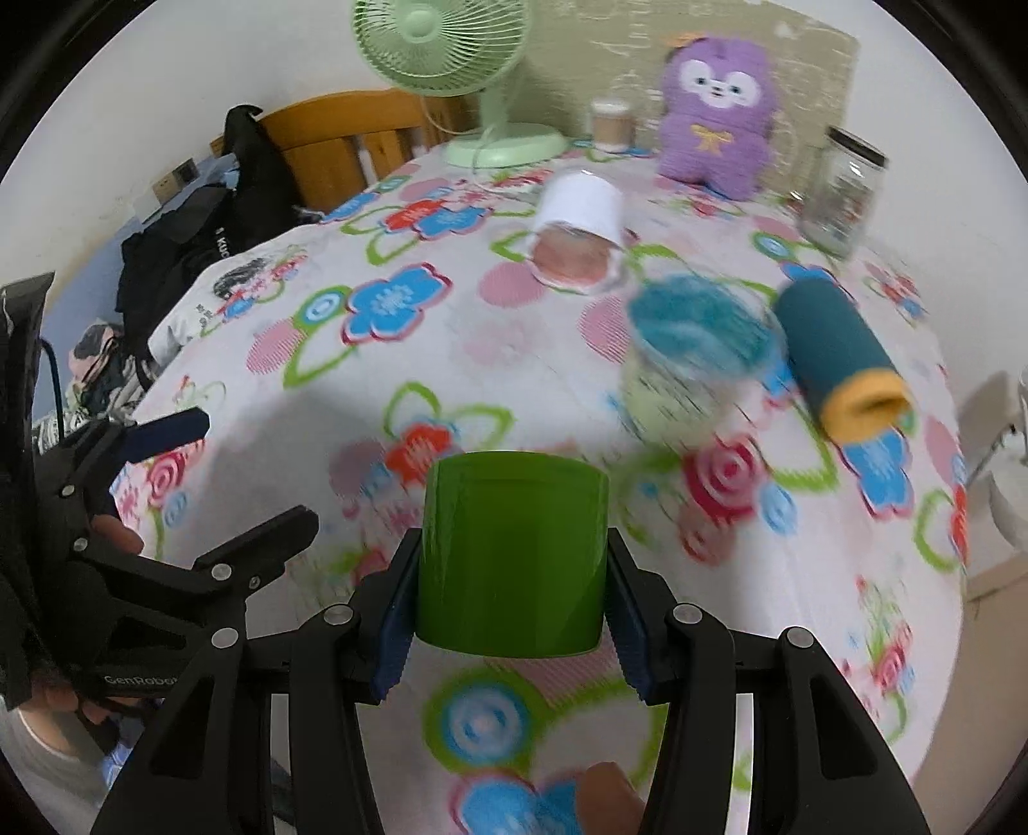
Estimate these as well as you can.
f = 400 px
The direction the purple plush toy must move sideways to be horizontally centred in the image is left.
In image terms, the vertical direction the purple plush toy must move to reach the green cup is down.
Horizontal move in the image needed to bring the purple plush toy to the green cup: left.
